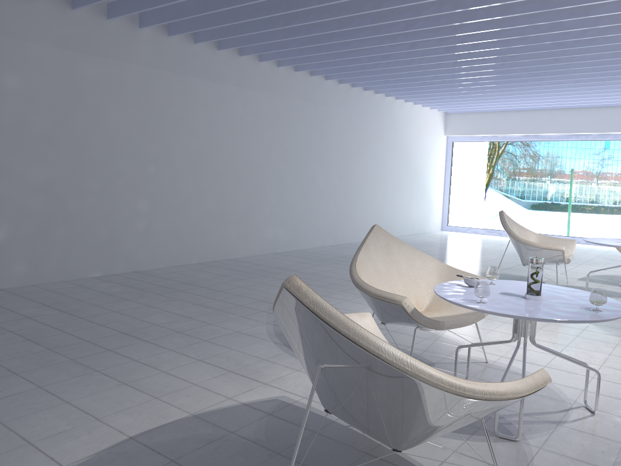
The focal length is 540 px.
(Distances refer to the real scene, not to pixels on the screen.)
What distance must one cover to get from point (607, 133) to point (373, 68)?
200 inches

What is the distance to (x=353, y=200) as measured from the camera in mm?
8745

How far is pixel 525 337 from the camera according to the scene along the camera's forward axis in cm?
243

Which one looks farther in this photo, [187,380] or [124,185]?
[124,185]

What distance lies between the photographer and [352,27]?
5074 millimetres

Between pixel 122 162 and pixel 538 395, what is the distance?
4313mm

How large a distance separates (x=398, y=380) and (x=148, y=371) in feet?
5.81

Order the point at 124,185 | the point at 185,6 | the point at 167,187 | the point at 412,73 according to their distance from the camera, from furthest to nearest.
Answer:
1. the point at 412,73
2. the point at 167,187
3. the point at 124,185
4. the point at 185,6

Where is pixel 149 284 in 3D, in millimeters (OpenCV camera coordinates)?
(-1491, 474, 4979)

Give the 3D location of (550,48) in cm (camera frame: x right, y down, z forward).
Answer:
(252, -193, 564)

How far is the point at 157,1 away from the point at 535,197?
31.8 ft

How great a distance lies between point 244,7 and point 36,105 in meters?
2.04

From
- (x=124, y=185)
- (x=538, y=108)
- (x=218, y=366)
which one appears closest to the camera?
(x=218, y=366)

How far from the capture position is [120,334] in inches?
135

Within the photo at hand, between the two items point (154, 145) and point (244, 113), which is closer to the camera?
point (154, 145)

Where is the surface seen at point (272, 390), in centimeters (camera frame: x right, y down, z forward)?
(-19, 77, 263)

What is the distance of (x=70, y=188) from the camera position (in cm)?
498

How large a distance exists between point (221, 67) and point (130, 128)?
57.5 inches

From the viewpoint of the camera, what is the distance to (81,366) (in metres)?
2.85

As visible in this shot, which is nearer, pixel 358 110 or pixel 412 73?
pixel 412 73

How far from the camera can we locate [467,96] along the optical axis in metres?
9.06

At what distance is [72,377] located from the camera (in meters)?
2.69

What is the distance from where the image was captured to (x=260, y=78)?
6.80 meters
